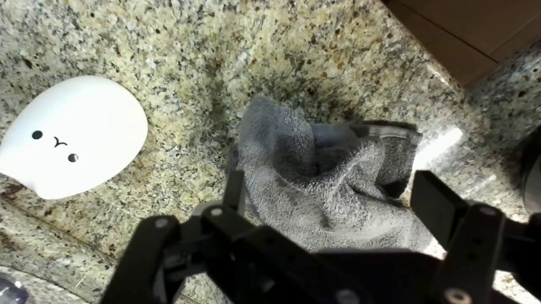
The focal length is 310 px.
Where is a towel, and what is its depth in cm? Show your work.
Pixel: (291, 198)
Edges: (228, 161), (400, 196)
Span in pixels = √((400 − 228)² + (196 − 161)²) = 176 px
Real span ≈ 22.9 cm
Depth = focal length × real span ÷ span in pixels = 310 × 22.9 ÷ 176 = 40.3 cm
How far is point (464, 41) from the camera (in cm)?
46.2
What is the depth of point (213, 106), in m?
0.39
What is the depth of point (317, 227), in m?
0.43
